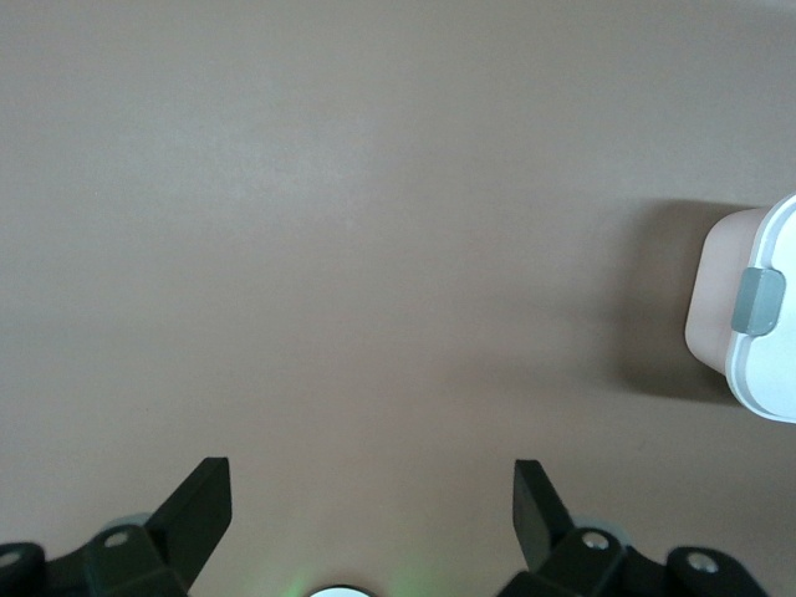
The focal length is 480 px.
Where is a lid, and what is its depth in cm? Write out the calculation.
Location: (761, 355)
Endpoints: (761, 223), (761, 416)
Apparent span = 416 − 223 = 193 px
Real span ≈ 19.6 cm
Distance = focal length × real span / apparent span = 480 × 19.6 / 193 = 48.7 cm
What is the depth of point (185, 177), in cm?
61.5
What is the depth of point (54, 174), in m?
0.619
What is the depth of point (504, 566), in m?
0.691
